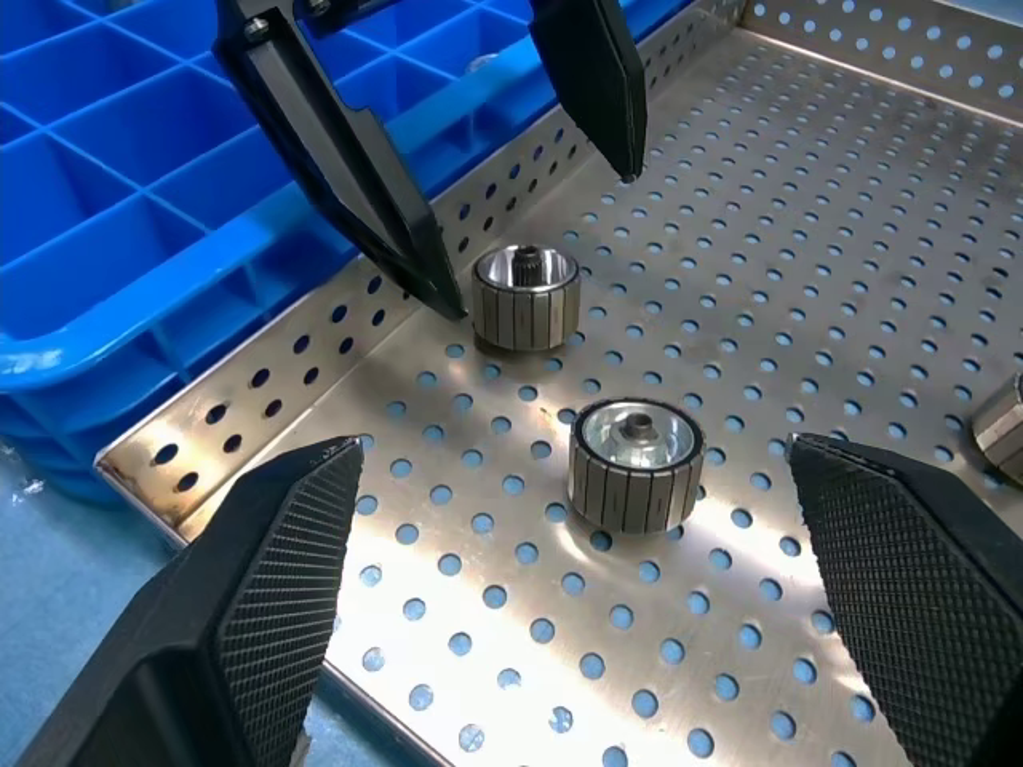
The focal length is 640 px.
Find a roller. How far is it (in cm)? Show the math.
Position in the image: (526, 294)
Opposite edges: (472, 298), (579, 298)
Size in the image = 579 − 472 = 107 px
True size ≈ 3.8 cm
Depth = focal length × true size / size in the image = 640 × 3.8 / 107 = 22.7 cm
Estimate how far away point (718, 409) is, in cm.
22.4
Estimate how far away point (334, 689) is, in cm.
15.9
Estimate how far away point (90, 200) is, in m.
0.227
